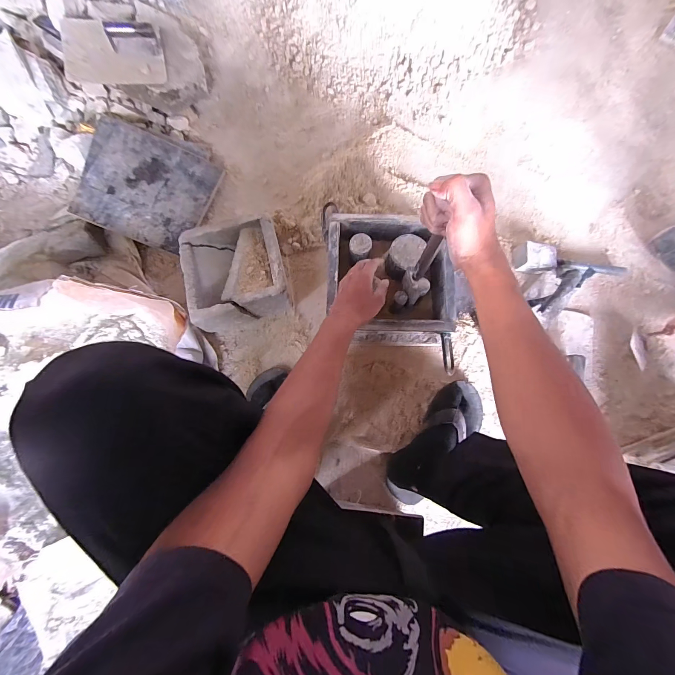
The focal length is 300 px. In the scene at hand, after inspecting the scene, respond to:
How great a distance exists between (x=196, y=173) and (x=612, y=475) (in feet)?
2.96

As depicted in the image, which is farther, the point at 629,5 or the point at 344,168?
the point at 629,5

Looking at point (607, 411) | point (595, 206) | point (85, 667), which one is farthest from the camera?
point (595, 206)

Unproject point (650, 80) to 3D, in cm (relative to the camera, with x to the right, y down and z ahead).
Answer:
(81.9, -67.4, 79.1)

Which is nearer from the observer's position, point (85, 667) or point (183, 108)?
point (85, 667)

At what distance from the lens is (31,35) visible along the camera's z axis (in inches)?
28.57

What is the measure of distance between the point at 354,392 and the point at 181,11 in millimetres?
1124

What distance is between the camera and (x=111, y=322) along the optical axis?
0.65 meters

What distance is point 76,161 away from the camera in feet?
2.32

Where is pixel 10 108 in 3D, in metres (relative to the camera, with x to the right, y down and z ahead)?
(-0.774, -0.541, 0.713)

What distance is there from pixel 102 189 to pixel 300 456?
2.520 feet

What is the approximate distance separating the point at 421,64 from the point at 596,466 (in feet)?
3.18

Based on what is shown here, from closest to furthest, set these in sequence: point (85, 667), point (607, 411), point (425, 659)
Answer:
point (85, 667)
point (425, 659)
point (607, 411)

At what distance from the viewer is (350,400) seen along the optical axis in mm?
657

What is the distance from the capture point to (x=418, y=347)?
669 mm

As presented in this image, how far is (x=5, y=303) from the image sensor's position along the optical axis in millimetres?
530

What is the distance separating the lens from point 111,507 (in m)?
0.22

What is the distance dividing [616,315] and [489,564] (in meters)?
0.61

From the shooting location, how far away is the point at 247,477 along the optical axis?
0.25m

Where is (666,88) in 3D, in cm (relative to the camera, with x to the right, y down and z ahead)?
(85.4, -64.6, 78.3)

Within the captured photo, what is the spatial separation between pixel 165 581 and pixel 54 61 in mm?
1144

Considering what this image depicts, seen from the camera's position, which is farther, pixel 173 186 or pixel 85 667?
pixel 173 186

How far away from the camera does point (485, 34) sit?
2.535 feet
